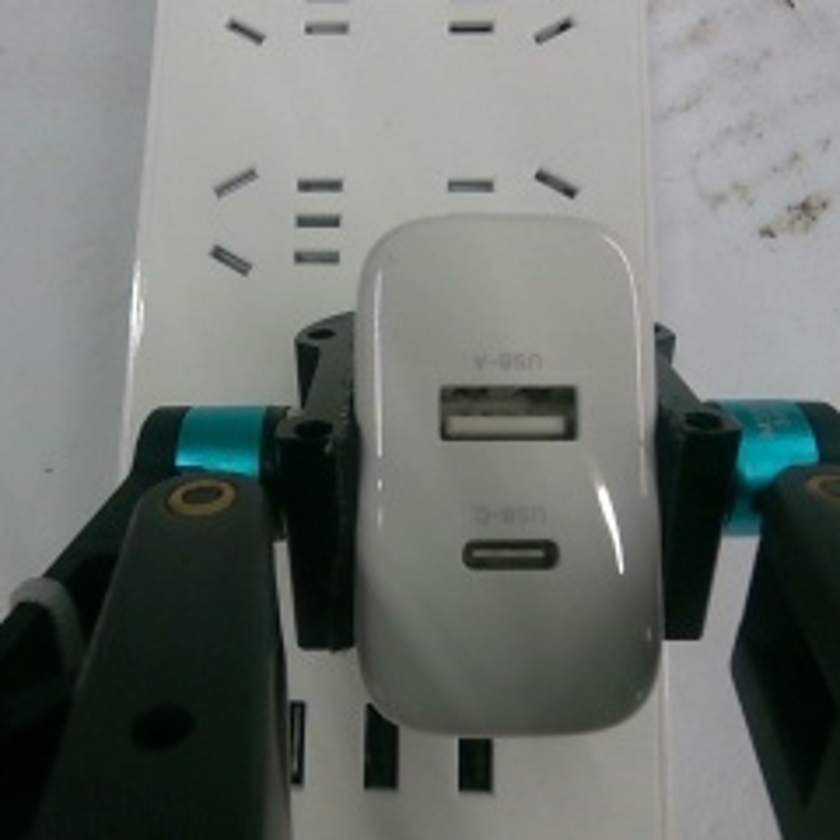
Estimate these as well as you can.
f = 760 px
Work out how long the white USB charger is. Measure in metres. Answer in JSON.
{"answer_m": 0.059}

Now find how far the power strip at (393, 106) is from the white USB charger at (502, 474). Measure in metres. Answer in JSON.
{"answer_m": 0.075}

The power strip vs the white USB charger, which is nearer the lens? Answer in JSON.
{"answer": "white USB charger"}

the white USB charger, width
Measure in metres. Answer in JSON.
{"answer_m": 0.033}

